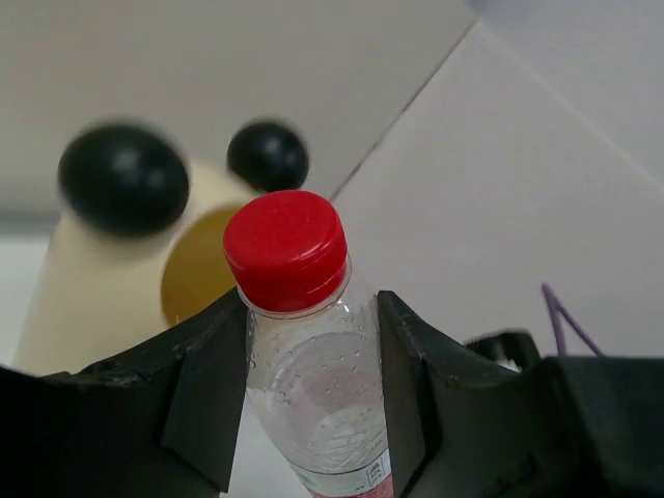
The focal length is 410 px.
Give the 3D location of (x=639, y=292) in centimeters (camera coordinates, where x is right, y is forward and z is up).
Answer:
(43.4, 56.8, -5.5)

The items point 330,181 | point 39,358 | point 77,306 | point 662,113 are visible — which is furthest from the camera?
point 330,181

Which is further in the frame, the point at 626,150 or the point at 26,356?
the point at 626,150

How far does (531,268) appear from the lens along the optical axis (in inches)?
26.09

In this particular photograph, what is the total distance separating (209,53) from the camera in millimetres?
523

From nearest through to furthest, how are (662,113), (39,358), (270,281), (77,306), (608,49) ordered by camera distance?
(270,281), (77,306), (39,358), (662,113), (608,49)

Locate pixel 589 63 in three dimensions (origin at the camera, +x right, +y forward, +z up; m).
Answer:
(0.387, 0.605, 0.284)

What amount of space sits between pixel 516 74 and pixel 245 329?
714 millimetres

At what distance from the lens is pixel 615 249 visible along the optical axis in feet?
1.93

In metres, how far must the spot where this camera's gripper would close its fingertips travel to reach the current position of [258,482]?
0.09

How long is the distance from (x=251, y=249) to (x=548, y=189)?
0.65 metres

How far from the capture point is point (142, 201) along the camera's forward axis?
23.4 centimetres

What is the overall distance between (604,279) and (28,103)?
793 mm

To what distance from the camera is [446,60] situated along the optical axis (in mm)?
756

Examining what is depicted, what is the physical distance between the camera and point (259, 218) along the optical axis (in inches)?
4.93

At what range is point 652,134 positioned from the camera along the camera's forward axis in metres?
0.56

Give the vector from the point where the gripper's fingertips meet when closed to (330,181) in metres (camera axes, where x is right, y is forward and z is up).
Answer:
(0.003, 0.746, 0.174)

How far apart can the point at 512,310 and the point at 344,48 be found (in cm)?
50.4

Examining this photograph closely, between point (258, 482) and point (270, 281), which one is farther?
point (270, 281)

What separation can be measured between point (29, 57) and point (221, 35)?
0.691ft

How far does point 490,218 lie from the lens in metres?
0.71

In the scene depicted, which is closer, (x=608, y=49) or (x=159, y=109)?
(x=159, y=109)

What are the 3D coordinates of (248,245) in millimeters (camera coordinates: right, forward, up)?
(-24, 118, 2)

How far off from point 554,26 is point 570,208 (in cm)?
28.9

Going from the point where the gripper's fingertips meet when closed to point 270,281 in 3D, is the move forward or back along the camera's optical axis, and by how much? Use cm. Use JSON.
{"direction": "back", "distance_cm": 3.4}

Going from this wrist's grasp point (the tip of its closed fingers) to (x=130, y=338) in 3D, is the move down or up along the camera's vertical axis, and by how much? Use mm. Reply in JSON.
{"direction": "down", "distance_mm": 42}

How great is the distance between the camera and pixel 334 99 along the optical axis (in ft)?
2.29
